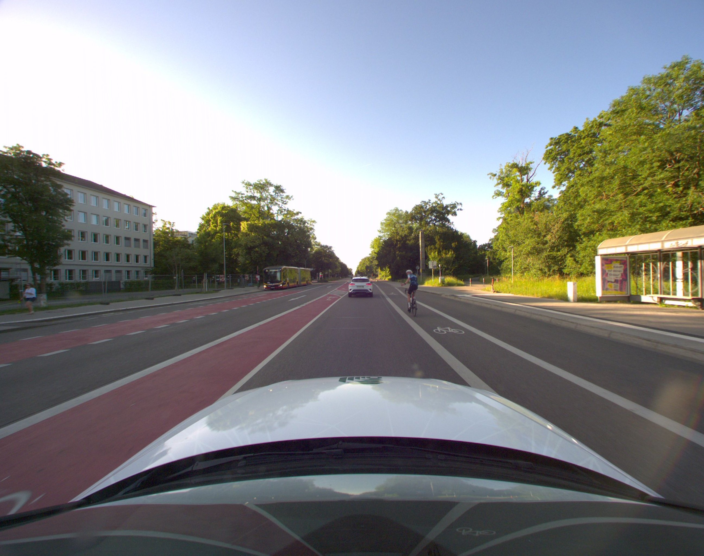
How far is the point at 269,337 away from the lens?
265 inches

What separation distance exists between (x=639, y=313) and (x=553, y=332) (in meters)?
4.78

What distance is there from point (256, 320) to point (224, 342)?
10.6ft

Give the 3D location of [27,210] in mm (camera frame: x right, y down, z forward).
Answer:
(-35247, -6998, 28153)

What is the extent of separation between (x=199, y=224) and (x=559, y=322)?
244 ft

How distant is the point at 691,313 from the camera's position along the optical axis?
28.6 ft

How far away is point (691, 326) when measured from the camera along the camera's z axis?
672 centimetres

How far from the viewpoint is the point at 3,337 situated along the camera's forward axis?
8.56m

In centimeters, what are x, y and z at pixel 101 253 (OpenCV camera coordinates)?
(-4531, -410, 4679)

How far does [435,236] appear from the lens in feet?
200

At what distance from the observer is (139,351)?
18.6ft

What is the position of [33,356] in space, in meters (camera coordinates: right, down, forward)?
(-7.06, 1.71, 5.75)

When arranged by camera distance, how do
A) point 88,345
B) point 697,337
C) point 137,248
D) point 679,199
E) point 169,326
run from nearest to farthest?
point 697,337
point 88,345
point 169,326
point 679,199
point 137,248

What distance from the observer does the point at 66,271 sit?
42004 millimetres

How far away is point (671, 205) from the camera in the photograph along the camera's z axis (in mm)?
18102

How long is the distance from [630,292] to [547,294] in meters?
3.45

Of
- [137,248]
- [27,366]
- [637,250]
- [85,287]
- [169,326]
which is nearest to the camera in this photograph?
[27,366]

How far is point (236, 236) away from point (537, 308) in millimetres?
58552

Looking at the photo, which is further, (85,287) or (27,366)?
(85,287)

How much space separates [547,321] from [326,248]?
71.5 m

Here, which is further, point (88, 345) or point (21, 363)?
point (88, 345)

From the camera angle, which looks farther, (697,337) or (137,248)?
(137,248)

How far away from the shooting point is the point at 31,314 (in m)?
13.7
